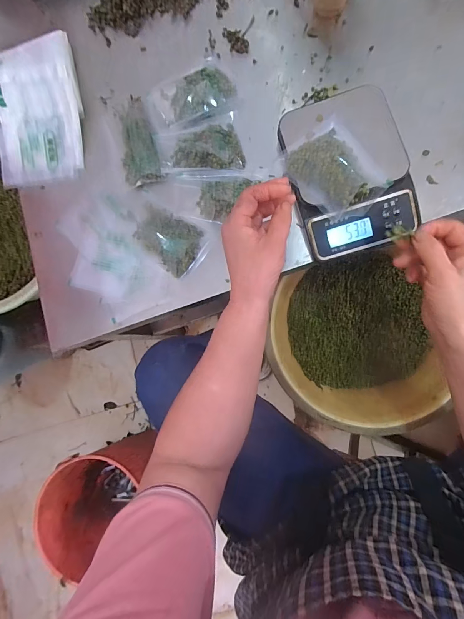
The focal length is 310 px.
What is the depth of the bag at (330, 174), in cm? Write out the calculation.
Endpoints: (281, 146), (393, 182)
True size: about 14.9 cm
Apparent size = sqrt((393 - 281)^2 + (182 - 146)^2) = 118 px
Depth = focal length * true size / apparent size = 310 * 14.9 / 118 = 39.1 cm
